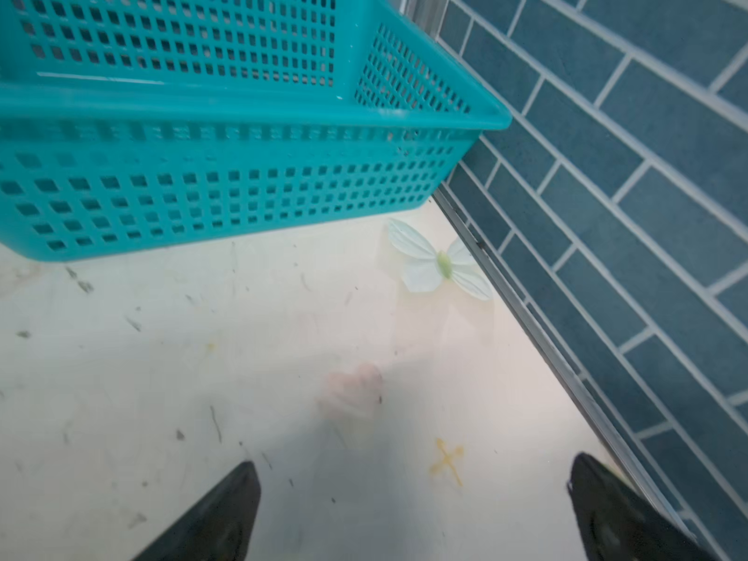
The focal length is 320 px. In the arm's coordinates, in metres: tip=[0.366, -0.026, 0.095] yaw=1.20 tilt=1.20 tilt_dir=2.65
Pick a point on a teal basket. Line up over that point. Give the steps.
Teal basket: at (152, 123)
Spot straight below the gripper: (356, 516)
Offset right in the picture ≈ -0.118 m
Offset up in the picture ≈ 0.118 m
Picture right, in the arm's axes = (cos(yaw), sin(yaw)) = (cos(1.20), sin(1.20)) = (0.362, 0.932)
Picture up, in the arm's axes = (-sin(yaw), cos(yaw)) = (-0.932, 0.362)
Move = offset right · picture right + offset up · picture up = -0.118 · (0.362, 0.932) + 0.118 · (-0.932, 0.362) = (-0.153, -0.067) m
Target = tip + move = (0.366, -0.026) + (-0.153, -0.067) = (0.213, -0.093) m
Length of the move = √((-0.153)² + (-0.067)²) = 0.167 m
Lined up before moving (within 0.02 m)? 0.167 ≥ 0.02, so no
